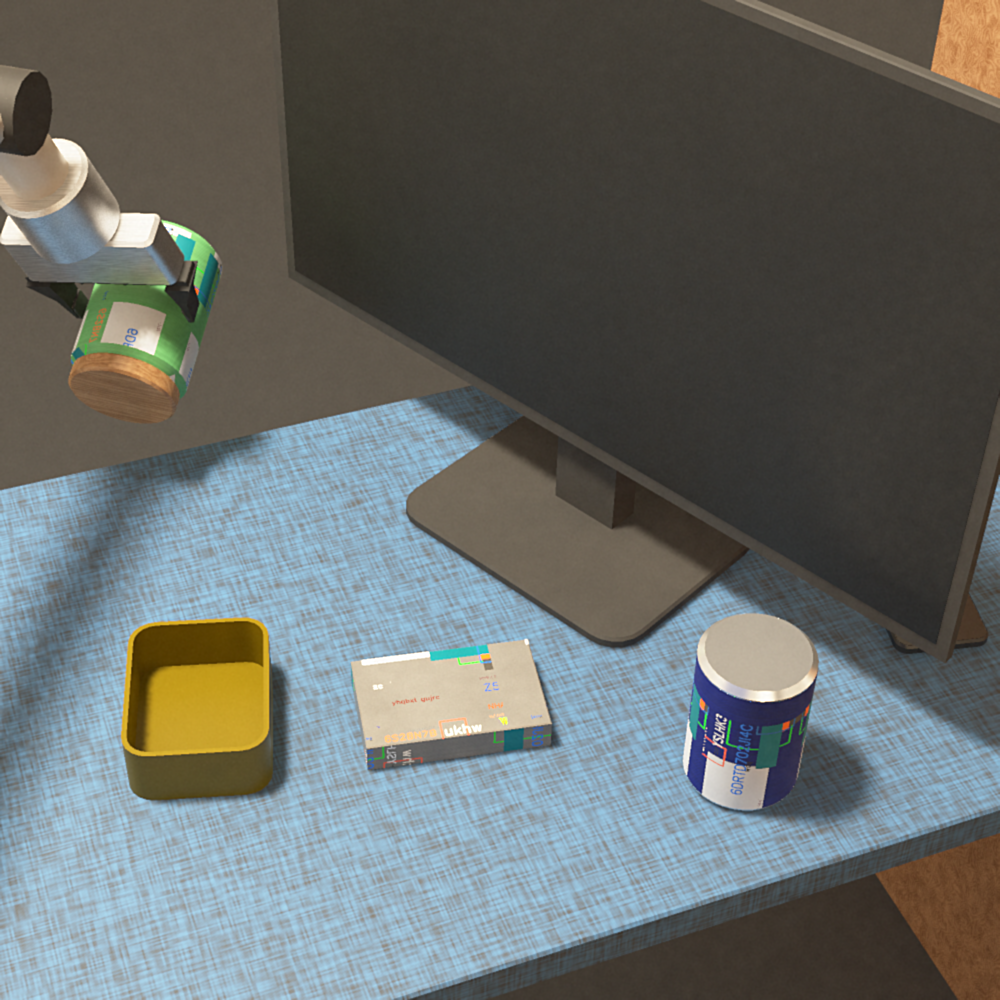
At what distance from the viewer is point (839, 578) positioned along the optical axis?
47.16 inches

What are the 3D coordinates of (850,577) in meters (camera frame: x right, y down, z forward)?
(0.225, 0.050, 1.190)

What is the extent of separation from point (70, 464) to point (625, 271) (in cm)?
134.8

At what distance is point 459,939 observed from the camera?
110.0cm

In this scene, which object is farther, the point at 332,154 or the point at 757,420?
the point at 332,154

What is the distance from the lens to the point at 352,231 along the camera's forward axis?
1.381 meters

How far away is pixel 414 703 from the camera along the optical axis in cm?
120.9

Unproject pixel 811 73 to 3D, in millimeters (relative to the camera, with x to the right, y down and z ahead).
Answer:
(170, -233, 1014)

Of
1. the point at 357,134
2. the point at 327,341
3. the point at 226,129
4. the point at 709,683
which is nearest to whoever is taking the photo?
the point at 709,683

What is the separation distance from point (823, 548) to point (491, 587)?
0.829 ft

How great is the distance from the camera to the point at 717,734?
1136 millimetres

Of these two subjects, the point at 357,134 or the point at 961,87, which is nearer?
the point at 961,87

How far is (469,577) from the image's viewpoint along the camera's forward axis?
1.331 metres

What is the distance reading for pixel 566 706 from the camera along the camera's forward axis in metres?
1.240

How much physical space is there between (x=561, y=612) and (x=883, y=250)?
0.376 m

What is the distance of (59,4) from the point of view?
10.913ft

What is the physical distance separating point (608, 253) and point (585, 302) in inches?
1.96
